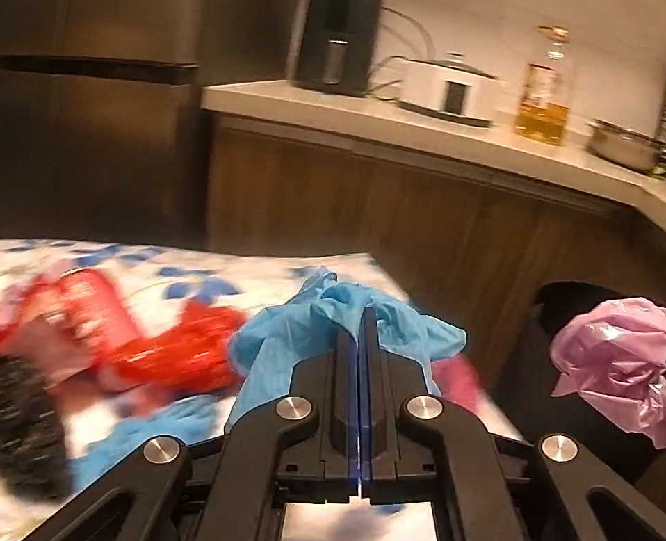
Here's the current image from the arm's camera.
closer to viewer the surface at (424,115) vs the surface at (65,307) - The surface at (65,307).
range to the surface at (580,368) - 6.7 inches.
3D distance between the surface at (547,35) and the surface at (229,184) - 37.6 inches.
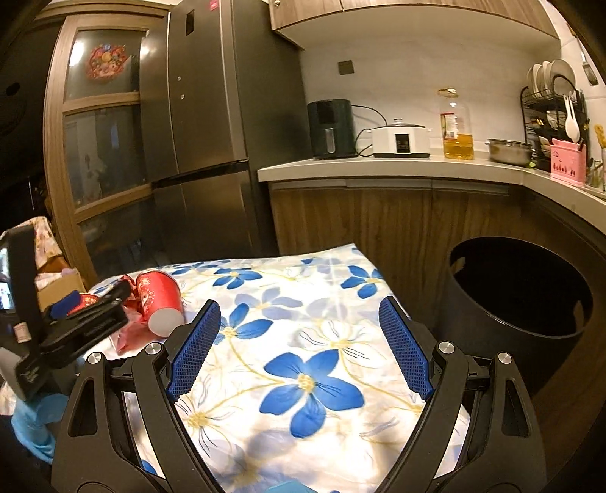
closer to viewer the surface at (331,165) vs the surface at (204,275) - The surface at (204,275).
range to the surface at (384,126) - 33.5 inches.
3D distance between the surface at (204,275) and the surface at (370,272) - 12.5 inches.
